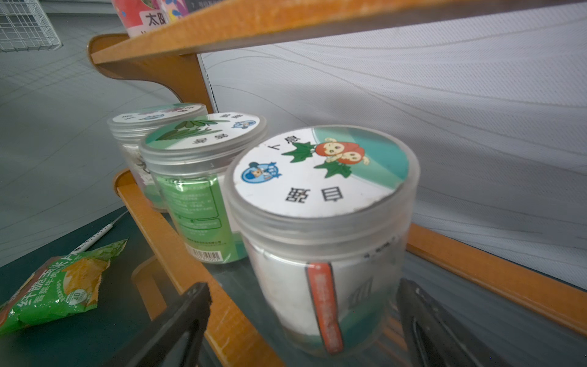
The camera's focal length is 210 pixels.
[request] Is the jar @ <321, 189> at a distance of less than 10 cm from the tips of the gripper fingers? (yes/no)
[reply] yes
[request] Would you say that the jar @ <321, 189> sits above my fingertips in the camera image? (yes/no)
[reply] yes
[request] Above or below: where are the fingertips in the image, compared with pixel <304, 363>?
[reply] above
